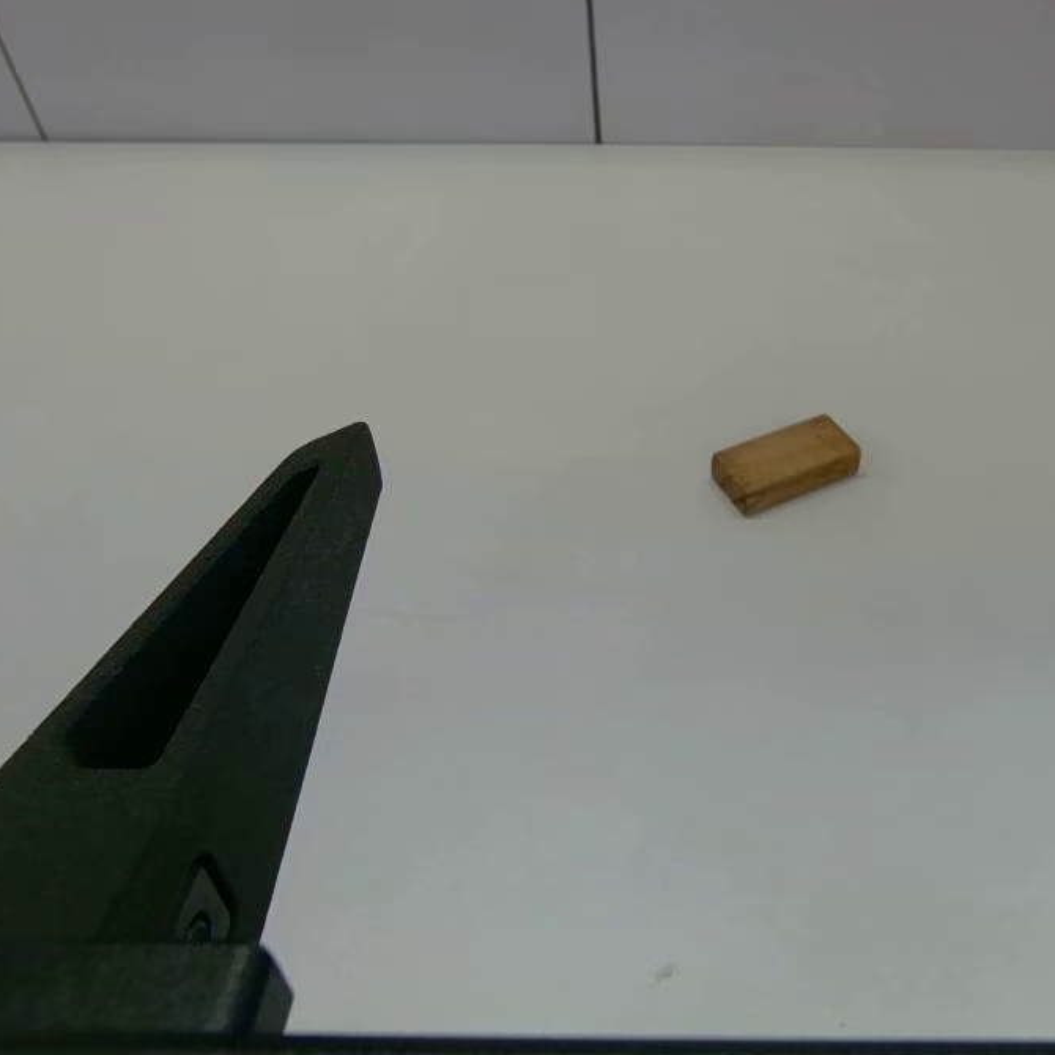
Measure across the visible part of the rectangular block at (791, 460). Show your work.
True size ≈ 6.3 cm
Opposite edges: (722, 488), (849, 437)
Apparent size = √((849 - 722)² + (488 - 437)²) = 137 px
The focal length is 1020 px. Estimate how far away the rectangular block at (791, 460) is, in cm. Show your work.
Distance = focal length × true size / apparent size = 1020 × 6.3 / 137 = 46.9 cm
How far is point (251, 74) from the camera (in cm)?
69.3
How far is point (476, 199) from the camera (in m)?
0.663
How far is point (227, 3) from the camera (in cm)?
66.0
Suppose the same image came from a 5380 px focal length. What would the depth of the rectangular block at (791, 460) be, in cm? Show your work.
Distance = focal length × true size / apparent size = 5380 × 6.3 / 137 = 247.4 cm
